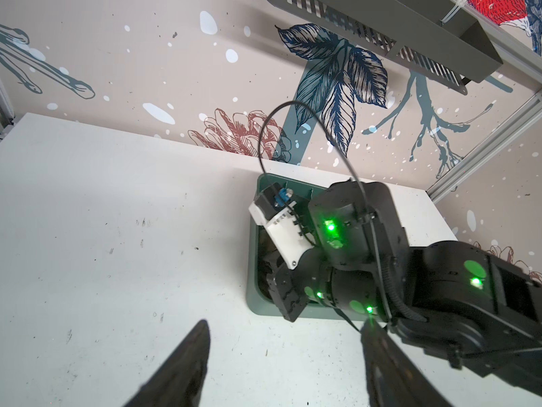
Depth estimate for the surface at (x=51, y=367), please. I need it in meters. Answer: 0.275 m
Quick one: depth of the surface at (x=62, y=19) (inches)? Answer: 15.0 in
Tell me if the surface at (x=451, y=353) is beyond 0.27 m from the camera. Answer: Nope
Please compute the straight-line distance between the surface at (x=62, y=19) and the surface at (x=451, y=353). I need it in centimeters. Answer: 63.4 cm
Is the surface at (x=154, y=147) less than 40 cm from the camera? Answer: Nope
